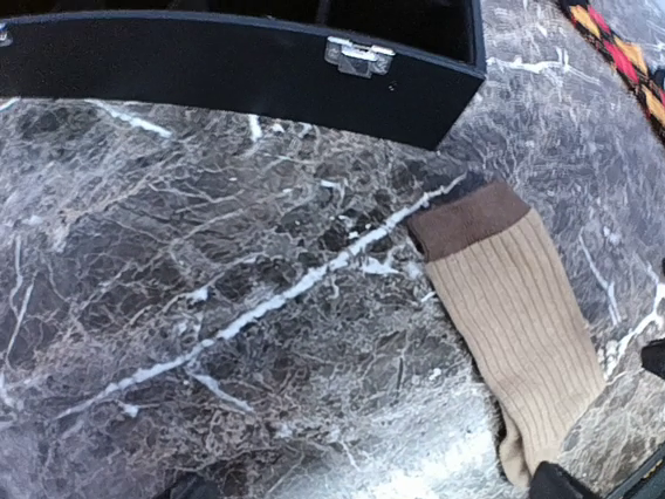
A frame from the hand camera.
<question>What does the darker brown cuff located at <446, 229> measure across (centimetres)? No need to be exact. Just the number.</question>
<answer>3</answer>
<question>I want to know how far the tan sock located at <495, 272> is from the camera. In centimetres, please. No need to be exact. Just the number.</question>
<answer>23</answer>
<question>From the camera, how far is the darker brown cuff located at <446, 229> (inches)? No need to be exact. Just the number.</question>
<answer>9</answer>
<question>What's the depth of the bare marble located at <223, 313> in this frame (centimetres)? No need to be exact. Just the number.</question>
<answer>20</answer>
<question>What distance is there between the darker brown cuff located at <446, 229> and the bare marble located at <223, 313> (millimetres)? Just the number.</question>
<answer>130</answer>
